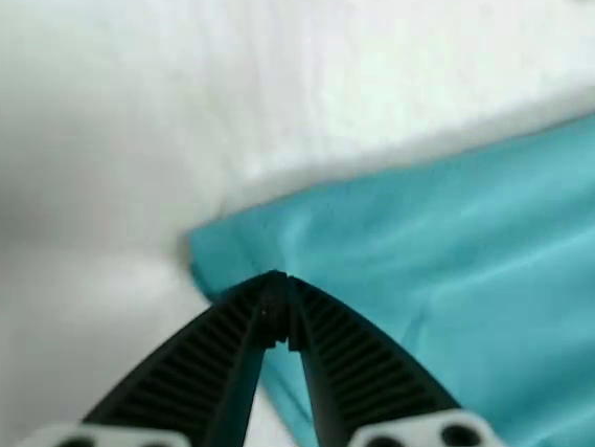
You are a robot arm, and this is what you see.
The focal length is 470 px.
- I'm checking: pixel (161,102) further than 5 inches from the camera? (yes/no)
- No
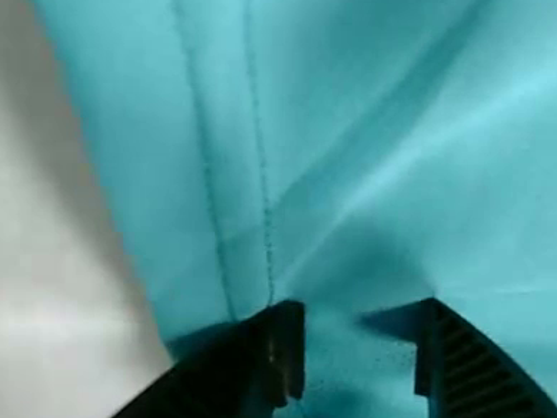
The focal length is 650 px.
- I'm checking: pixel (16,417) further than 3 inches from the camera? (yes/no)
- Yes
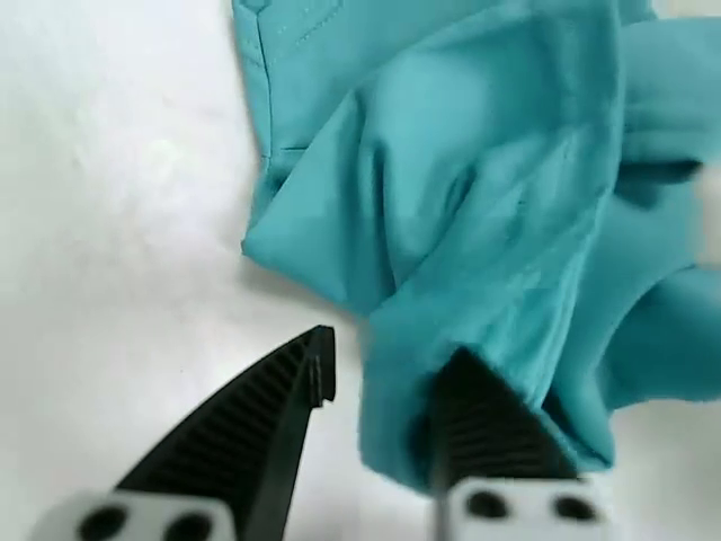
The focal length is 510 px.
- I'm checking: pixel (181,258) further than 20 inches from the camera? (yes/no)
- No
